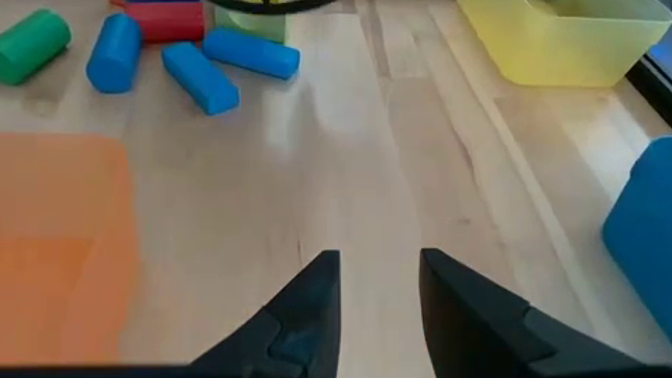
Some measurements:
- What left-right and up-down translation of the end effector aligns it with the yellow bin at (567, 21), leaving depth alone? Measure in inches.
- Right by 6.7 in, then up by 2.4 in
- Please report the distance between the fingertips and the orange bin at (10, 258). Measure in inches.
- 8.7 in
- Distance from the jaw tips to the yellow bin at (567, 21) along the approach axis? Measure in inches.
- 10.8 in
